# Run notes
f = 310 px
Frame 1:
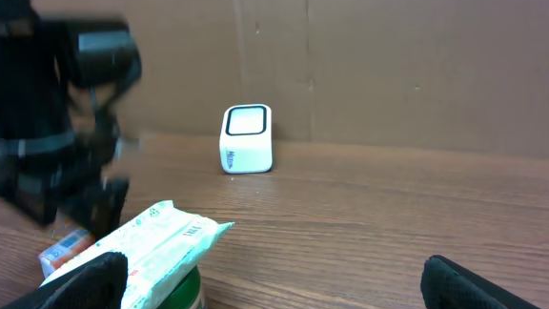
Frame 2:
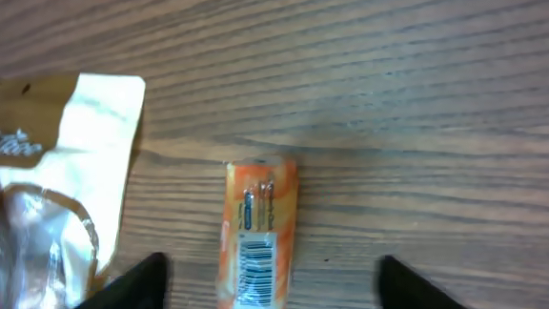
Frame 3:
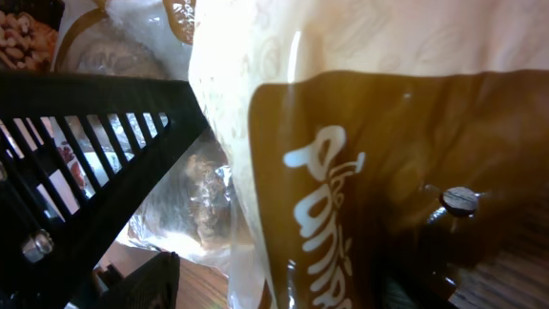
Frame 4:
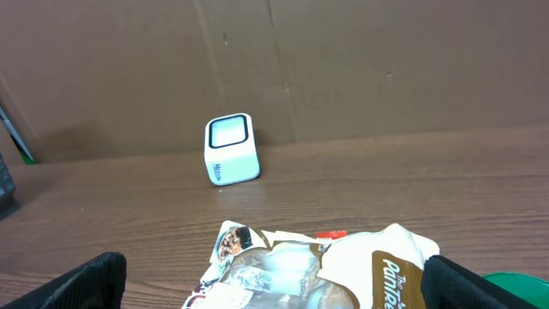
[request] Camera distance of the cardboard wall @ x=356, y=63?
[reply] 55.1 cm.
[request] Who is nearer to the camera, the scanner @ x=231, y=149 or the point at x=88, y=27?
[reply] The scanner @ x=231, y=149.
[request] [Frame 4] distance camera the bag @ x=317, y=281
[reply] 25.7 cm.
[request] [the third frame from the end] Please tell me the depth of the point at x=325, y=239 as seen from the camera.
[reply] 16.6 cm.
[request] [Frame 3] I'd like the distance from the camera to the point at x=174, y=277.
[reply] 9.2 cm.
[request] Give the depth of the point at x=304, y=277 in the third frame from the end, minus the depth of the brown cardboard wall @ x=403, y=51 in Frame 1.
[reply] -35.8 cm.
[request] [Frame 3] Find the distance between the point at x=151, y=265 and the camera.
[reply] 8.0 cm.
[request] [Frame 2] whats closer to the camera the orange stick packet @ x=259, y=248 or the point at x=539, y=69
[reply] The orange stick packet @ x=259, y=248.
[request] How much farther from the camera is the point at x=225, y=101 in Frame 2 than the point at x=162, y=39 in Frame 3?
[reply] 5.4 cm.
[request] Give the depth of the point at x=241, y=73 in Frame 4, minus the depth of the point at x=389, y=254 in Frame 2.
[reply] 46.0 cm.
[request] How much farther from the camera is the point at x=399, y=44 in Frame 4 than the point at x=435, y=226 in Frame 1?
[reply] 13.8 cm.
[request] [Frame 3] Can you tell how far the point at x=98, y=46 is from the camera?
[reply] 13.0 cm.
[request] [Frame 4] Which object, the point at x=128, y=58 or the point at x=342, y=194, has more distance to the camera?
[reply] The point at x=128, y=58.
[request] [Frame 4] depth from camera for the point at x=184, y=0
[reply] 58.5 cm.
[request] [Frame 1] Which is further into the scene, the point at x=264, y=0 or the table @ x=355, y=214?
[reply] The point at x=264, y=0.
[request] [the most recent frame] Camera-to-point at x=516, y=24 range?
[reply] 46.2 cm.
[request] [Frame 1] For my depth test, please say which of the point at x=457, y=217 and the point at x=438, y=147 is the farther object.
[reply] The point at x=438, y=147.
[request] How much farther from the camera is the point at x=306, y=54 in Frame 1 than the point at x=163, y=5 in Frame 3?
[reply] 46.8 cm.
